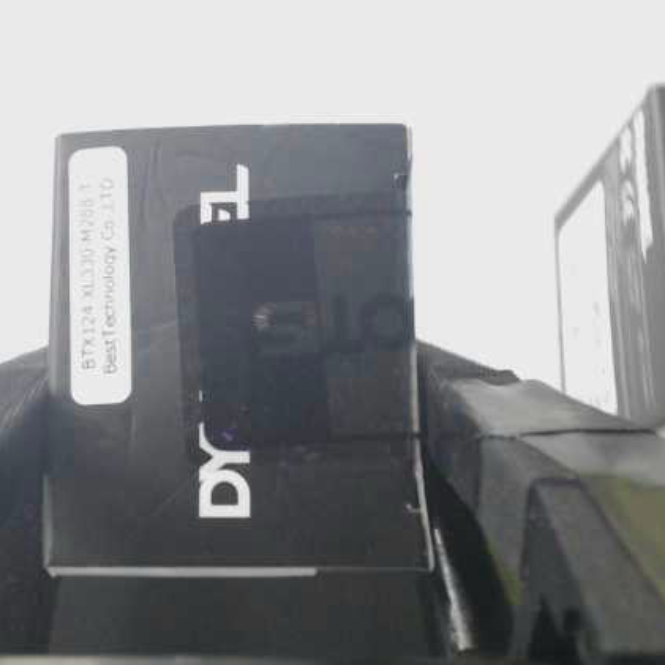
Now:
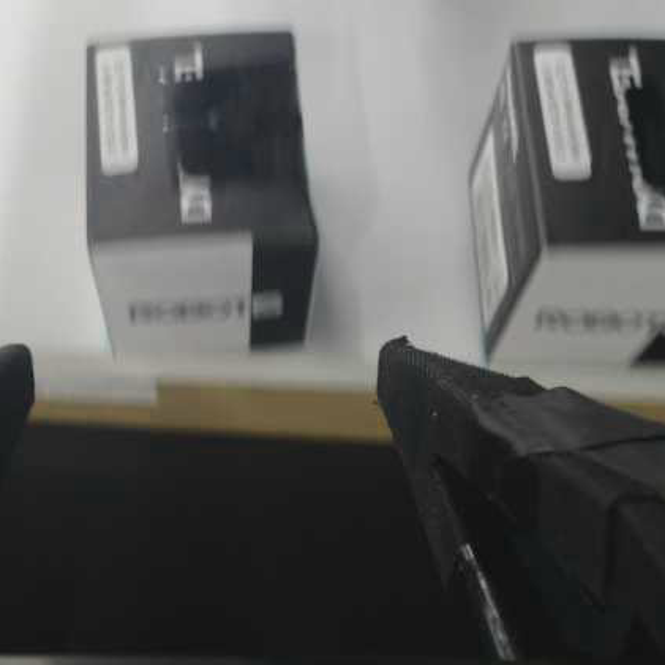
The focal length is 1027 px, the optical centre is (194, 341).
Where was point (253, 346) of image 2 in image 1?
hidden
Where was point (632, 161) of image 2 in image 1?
out of view
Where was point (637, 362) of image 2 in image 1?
out of view
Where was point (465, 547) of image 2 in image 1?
on the gripper
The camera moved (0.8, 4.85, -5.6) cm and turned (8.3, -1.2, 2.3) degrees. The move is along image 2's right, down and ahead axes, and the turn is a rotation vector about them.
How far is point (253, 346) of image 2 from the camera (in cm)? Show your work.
Same point in image 1: hidden, so can't triangulate
Depth ≈ 25.1 cm
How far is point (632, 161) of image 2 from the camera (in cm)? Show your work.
Same point in image 1: out of view, so can't triangulate
Depth ≈ 21.2 cm
